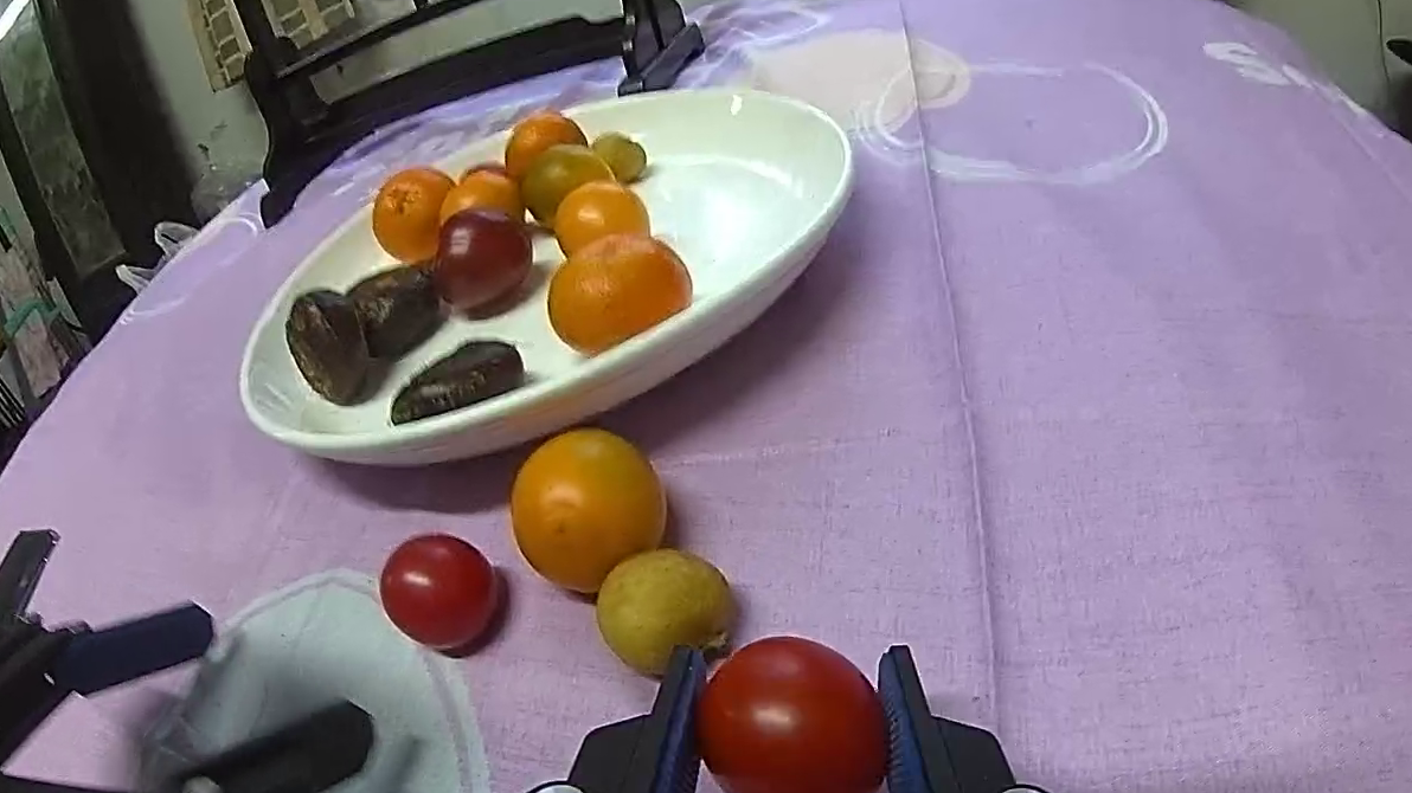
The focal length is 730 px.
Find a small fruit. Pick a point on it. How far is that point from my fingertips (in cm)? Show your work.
Where the fingertips would meet: at (799, 683), depth: about 12.9 cm
Small fruit: at (662, 610), depth: about 14.4 cm
Forward = object depth - fingertip depth = 14.4 - 12.9 = 1.5 cm
Right of the fingertips: about -2.7 cm
Down from the fingertips: about -1.1 cm
Total distance = sqrt(forward^2 + right^2 + down^2) = sqrt(1.5^2 + (-2.7)^2 + (-1.1)^2) = 3.3 cm
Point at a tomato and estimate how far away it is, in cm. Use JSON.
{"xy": [437, 590], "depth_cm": 15.6}
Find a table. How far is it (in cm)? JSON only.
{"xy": [1264, 447], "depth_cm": 16.2}
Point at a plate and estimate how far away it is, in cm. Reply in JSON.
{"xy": [778, 199], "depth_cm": 27.0}
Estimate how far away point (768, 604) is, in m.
0.164
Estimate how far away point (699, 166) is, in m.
0.308
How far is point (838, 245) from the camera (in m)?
0.254
